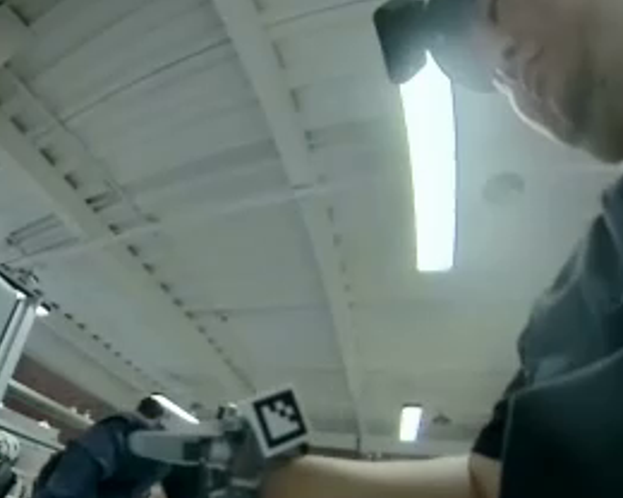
depth check: the spot at [408, 240] beyond the spot at [463, 185]?
=> Yes
Of the spot at [343, 331] and the spot at [243, 379], which has the smaller depth?
=> spot at [343, 331]
What's the distance from my viewpoint to the spot at [231, 377] in m?
=> 3.96
What's the range from the camera to the spot at [3, 173] in m?
=> 1.99
What is the distance between the camera and the spot at [394, 281] in m?
=> 2.82
How far is it from the spot at [463, 185] over to the spot at [394, 281] in m?
=> 0.90
